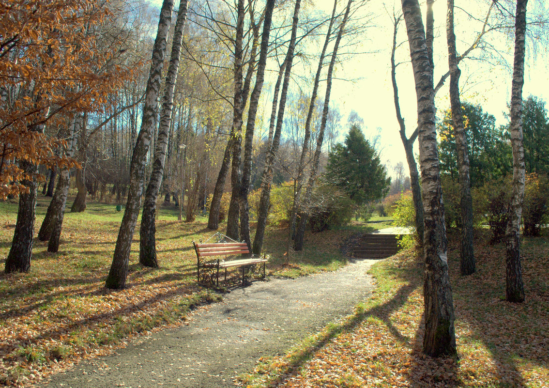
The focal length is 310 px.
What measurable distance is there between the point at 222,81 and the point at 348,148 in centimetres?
1239

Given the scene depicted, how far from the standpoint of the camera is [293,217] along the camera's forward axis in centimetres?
1202

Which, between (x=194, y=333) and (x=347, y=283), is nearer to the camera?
(x=194, y=333)

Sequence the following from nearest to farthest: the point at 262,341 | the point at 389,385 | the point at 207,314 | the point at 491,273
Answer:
the point at 389,385
the point at 262,341
the point at 207,314
the point at 491,273

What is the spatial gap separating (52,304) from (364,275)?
31.0 feet

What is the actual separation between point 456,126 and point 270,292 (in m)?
7.59

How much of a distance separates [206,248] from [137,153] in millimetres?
3013

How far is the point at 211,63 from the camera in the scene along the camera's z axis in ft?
45.1

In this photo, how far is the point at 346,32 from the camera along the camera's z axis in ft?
45.0

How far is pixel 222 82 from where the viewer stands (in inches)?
583

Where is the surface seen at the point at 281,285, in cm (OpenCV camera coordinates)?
(20, 258, 874)

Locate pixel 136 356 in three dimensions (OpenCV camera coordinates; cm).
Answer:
(-182, 215, 409)

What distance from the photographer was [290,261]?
1254 cm

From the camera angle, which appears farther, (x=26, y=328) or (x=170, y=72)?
(x=170, y=72)

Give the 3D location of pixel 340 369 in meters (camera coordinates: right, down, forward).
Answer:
(0.86, 2.31, 4.07)

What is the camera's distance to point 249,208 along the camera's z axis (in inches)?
851

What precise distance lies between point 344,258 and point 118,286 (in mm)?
10977

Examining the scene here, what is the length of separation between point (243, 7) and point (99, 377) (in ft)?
40.5

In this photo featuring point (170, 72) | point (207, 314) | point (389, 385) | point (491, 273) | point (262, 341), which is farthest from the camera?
point (491, 273)

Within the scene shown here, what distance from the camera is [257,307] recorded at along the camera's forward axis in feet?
21.6

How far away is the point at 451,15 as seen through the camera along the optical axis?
32.2ft

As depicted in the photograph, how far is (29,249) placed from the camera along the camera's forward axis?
244 inches

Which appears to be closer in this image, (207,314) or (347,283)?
(207,314)
